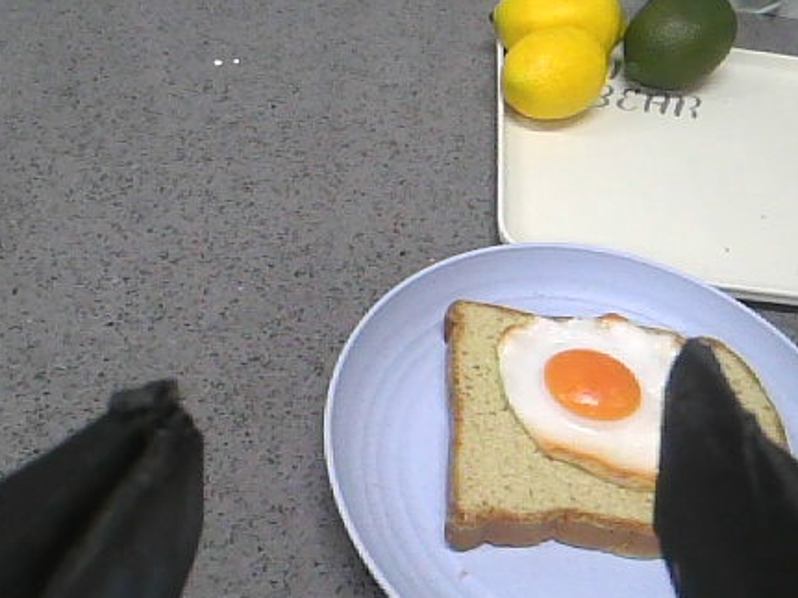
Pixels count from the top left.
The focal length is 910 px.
The lemon near (554, 69) width? [mm]

~65 mm.

What's the distance to the bread from the camera position? [mm]

~345 mm.

Need depth of the white tray near (797, 180) from the camera. [mm]

~571 mm.

